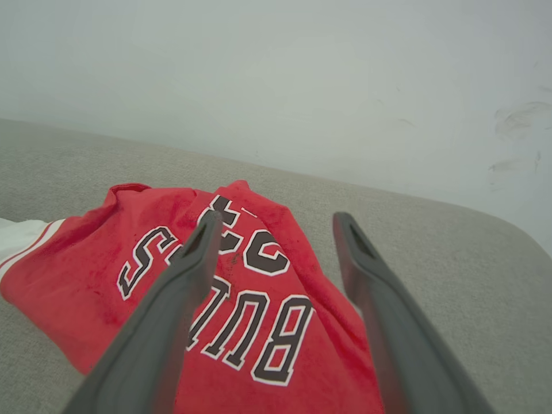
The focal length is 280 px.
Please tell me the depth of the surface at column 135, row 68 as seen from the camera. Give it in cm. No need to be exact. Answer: Somewhere near 57 centimetres.
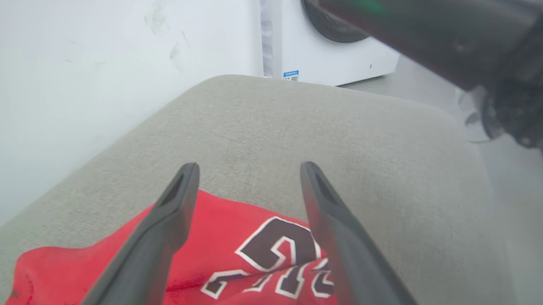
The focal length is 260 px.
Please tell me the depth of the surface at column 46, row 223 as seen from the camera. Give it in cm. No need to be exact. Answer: Somewhere near 27 centimetres.
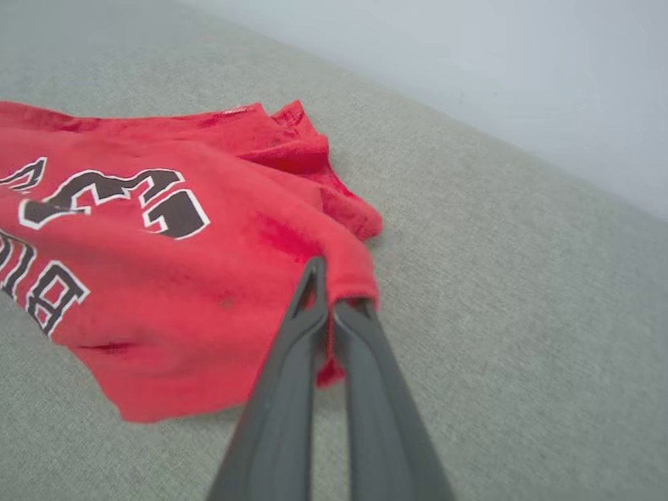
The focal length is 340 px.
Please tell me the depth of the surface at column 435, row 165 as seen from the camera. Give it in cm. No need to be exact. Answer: Somewhere near 31 centimetres.
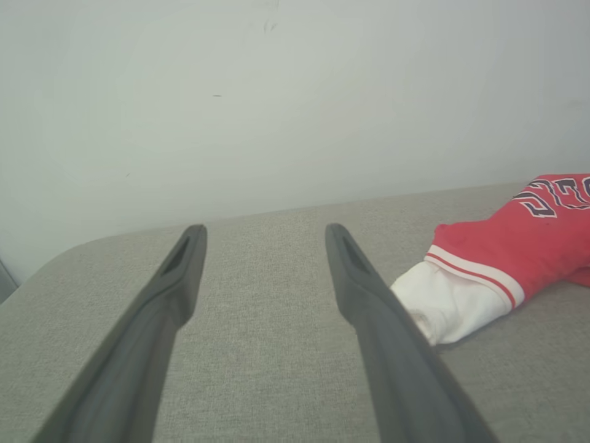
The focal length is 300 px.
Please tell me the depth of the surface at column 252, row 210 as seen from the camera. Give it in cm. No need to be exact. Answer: Somewhere near 63 centimetres.
